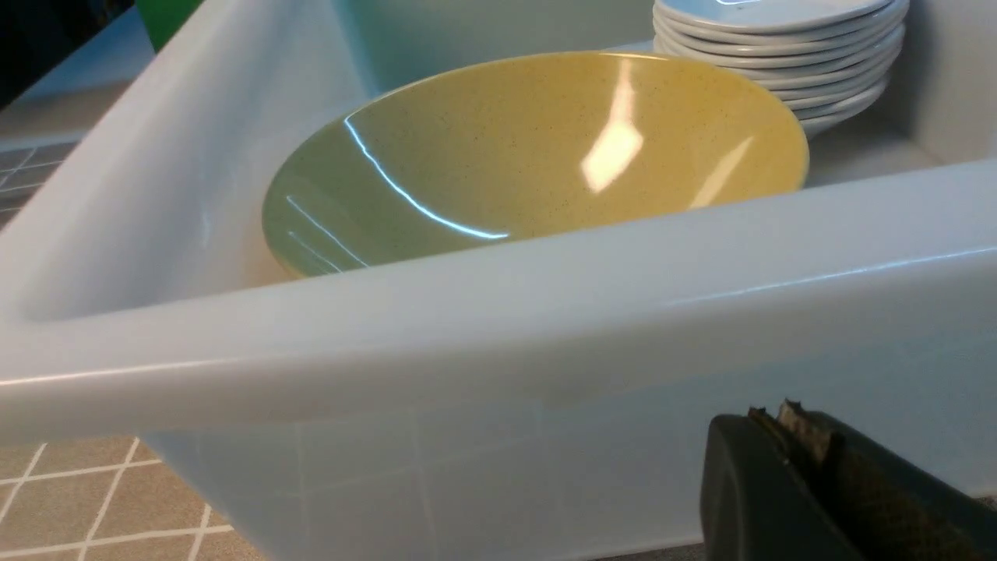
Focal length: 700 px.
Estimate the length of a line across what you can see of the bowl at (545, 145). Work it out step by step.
True size ≈ 21.7 cm
Edges: (267, 193), (781, 103)
Size in the image = sqrt((781 - 267)^2 + (193 - 103)^2) = 522 px
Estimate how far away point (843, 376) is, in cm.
17.2
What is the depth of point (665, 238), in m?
0.138
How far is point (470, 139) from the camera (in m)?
0.379
